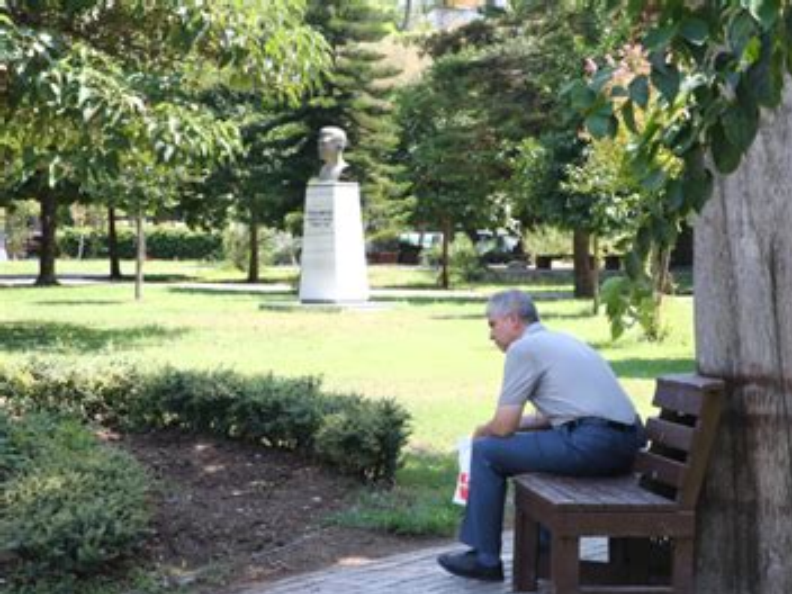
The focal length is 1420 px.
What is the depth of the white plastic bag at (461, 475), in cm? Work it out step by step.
Opposite edges: (466, 437), (459, 505)
True span ≈ 34.2 cm
Span in the image = √((466 − 459)² + (505 − 437)²) = 68 px
Depth = focal length × true span ÷ span in the image = 1420 × 34.2 ÷ 68 = 714.2 cm
